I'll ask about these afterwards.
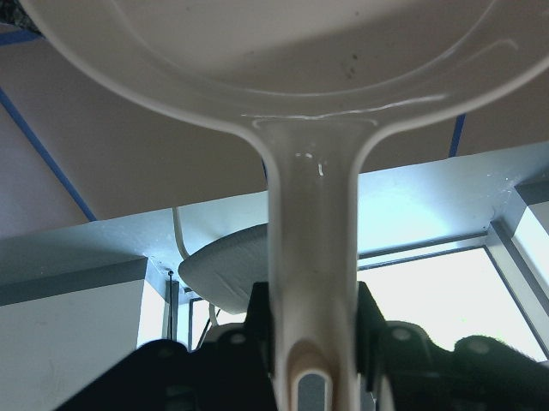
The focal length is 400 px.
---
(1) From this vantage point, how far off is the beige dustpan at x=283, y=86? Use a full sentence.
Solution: From the lens, the beige dustpan at x=283, y=86 is about 17.6 cm away.
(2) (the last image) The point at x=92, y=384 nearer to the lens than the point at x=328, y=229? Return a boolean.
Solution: True
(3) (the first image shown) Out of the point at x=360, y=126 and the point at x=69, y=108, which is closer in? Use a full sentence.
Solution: In the depth comparison of the point at x=360, y=126 and the point at x=69, y=108, the closer one is the point at x=360, y=126.
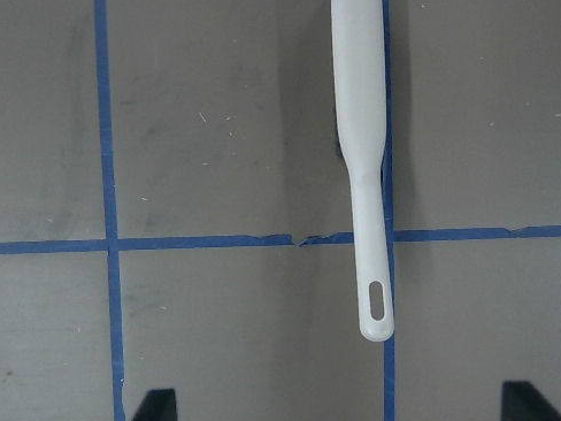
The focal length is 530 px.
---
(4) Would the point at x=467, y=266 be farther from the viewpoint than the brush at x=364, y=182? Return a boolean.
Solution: True
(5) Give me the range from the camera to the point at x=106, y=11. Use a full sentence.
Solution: From the lens, the point at x=106, y=11 is about 44.3 cm away.
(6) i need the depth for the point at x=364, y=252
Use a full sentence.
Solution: Seen from the camera, the point at x=364, y=252 lies at a depth of 39.0 cm.
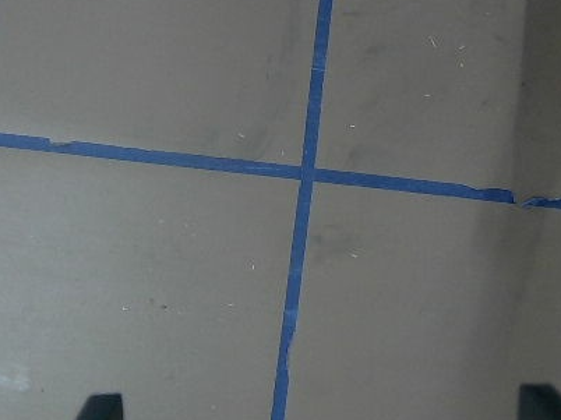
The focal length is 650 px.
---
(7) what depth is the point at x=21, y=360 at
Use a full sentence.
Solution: From the viewpoint of this photo, the point at x=21, y=360 is 48.0 cm away.
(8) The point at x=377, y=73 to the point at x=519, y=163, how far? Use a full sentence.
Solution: A straight line from the point at x=377, y=73 to the point at x=519, y=163 would be 12.4 cm long.
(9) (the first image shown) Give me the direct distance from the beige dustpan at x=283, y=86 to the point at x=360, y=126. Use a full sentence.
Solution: The segment joining the beige dustpan at x=283, y=86 and the point at x=360, y=126 has a length of 5.5 cm.
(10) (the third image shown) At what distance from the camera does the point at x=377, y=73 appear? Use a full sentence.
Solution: Along the camera's viewing axis, the point at x=377, y=73 is 47.0 cm out.
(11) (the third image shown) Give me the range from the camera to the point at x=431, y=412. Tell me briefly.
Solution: The depth of the point at x=431, y=412 is 49.2 cm.
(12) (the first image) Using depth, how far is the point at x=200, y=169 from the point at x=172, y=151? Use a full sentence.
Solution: From the point at x=200, y=169 to the point at x=172, y=151 it is 4.1 cm.
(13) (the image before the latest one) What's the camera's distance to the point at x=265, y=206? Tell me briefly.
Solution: The point at x=265, y=206 sits 45.9 cm from the camera.
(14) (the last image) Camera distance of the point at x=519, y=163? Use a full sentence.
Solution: Relative to the camera, the point at x=519, y=163 sits at a depth of 47.8 cm.
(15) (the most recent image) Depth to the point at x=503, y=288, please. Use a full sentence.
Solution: Judging by eye, the point at x=503, y=288 is 48.5 cm from the camera.
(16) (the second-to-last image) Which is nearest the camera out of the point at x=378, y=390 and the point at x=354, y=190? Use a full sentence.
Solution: When the point at x=378, y=390 and the point at x=354, y=190 are compared by distance to the camera, the closer is the point at x=354, y=190.
